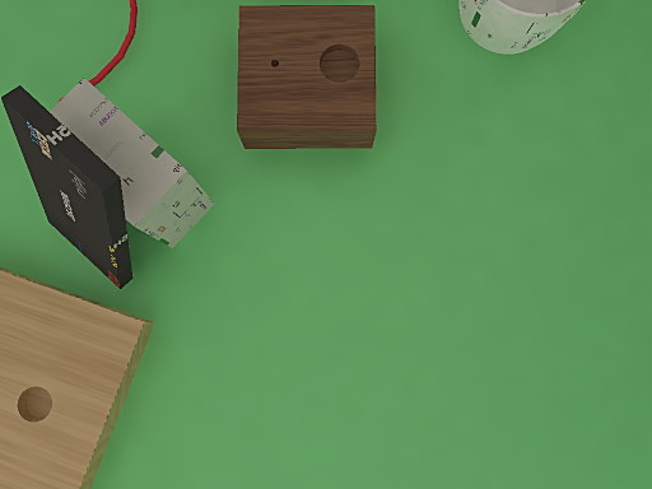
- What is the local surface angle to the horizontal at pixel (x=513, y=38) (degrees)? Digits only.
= 85
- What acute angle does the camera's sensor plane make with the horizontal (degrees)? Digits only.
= 8
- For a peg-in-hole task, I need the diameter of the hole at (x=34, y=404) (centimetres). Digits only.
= 2.2
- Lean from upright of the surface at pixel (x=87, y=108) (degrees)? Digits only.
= 90
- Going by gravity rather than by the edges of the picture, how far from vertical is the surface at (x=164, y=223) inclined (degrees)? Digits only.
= 0
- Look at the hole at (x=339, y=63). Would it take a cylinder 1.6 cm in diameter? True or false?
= True
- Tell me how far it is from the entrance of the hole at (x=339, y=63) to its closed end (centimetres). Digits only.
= 0.9
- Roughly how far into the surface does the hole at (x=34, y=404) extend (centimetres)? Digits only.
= 1.3
